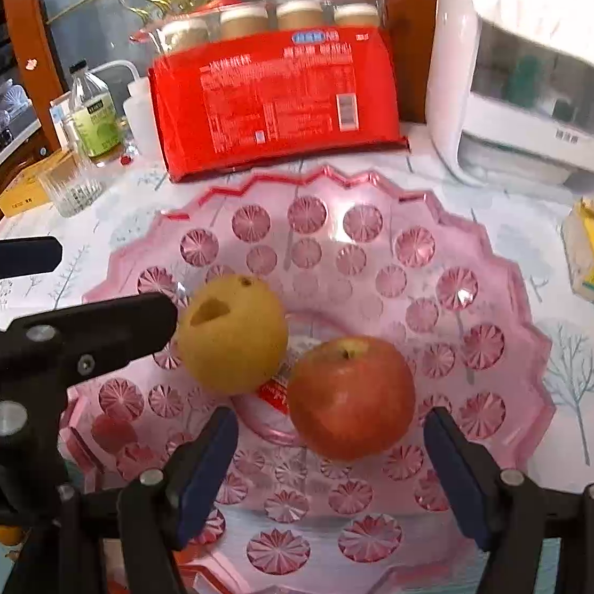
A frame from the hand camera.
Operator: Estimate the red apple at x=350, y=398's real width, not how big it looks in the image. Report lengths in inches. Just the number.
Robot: 2.5
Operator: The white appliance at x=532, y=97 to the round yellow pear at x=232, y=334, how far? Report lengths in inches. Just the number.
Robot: 13.9
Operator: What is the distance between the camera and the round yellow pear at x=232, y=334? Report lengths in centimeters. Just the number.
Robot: 16.7
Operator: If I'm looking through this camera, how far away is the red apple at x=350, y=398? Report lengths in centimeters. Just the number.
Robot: 14.8
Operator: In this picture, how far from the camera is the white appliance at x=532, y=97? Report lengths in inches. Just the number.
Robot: 8.8
